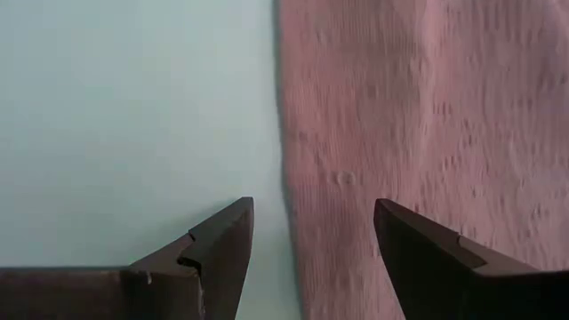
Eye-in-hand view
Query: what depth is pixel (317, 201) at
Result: approx. 0.12m
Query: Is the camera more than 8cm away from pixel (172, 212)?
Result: yes
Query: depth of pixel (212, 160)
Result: approx. 0.12m
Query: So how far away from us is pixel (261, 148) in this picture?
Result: approx. 0.13m
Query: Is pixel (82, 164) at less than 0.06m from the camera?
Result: no
